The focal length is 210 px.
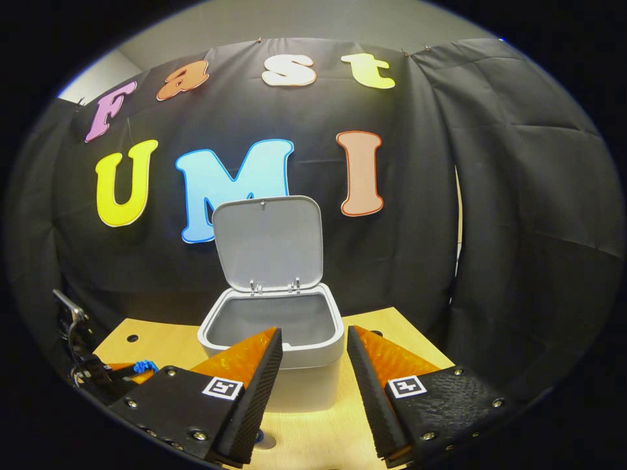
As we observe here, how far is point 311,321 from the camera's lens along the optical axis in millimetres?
406

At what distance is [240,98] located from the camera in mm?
483

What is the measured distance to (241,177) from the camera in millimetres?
513

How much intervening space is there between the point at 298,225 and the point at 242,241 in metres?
0.10

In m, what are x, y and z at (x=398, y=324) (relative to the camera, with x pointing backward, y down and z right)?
(-0.596, 0.335, 0.283)

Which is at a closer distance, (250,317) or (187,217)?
(250,317)

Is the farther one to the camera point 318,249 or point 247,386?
point 318,249

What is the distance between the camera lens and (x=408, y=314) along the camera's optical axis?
2.335ft

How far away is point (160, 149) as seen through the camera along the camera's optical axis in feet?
1.50

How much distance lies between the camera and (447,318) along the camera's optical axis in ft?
2.05

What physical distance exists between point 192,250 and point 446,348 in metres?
0.98

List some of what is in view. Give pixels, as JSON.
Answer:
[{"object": "desktop", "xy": [312, 437]}]

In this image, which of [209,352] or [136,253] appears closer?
[209,352]

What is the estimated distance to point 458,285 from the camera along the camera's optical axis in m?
0.58

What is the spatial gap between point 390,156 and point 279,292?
561 mm

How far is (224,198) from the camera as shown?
0.51 m

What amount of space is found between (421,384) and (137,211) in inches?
28.04

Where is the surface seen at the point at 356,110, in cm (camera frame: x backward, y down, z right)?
(-55.4, -45.4, 13.8)
